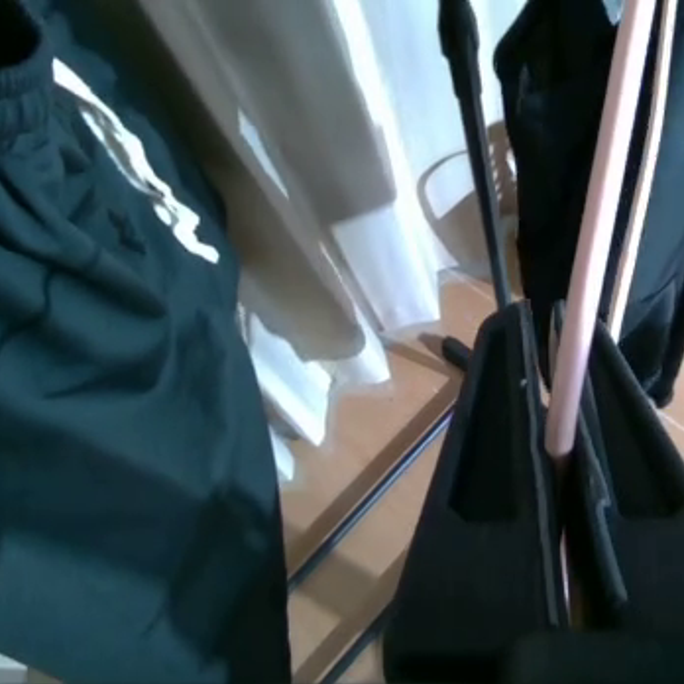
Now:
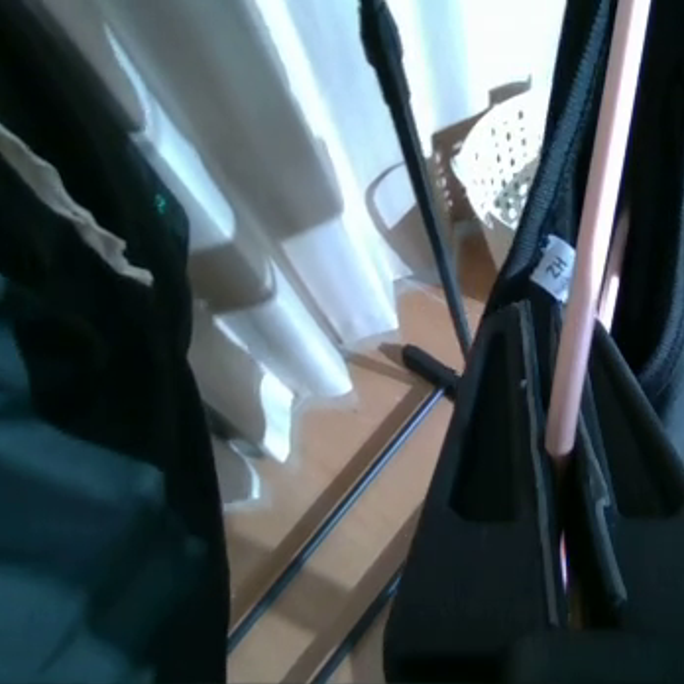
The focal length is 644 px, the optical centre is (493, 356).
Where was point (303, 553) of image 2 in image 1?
[333, 537]
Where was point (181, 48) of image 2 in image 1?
[251, 28]
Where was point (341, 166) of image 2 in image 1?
[396, 153]
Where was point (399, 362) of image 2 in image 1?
[439, 353]
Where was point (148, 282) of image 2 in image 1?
[214, 259]
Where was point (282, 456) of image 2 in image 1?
[316, 440]
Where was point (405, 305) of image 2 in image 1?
[448, 296]
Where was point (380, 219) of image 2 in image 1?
[429, 208]
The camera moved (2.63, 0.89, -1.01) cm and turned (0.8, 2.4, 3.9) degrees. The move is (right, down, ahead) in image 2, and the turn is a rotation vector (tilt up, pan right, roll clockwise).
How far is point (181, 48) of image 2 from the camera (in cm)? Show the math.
Match in image 1: (251, 28)
Lens distortion: small
Without the rotation = (251, 28) rotated by (-0.8, -2.4, -3.9) degrees = (200, 52)
Disparity in x = 200 − 181 = 19 px
Pixels from centre = 200 − 493 = -293 px
Depth = (focal length × move right − pixels from centre × move ahead) / disparity = (644 × 2.63 − (-293) × (-1.01)) / 19 = (1693.72 − 295.93) / 19 = 1397.79 / 19 = 73.6 cm
